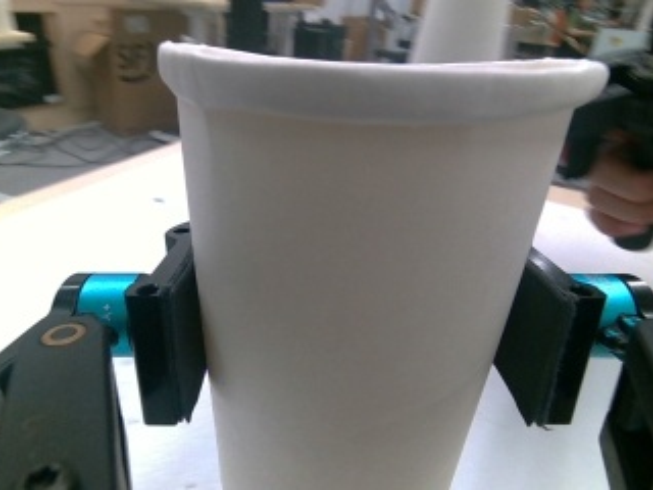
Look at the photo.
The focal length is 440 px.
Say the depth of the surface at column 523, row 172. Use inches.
2.4 inches.

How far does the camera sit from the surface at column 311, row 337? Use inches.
2.6 inches.

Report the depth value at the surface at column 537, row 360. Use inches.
3.2 inches.

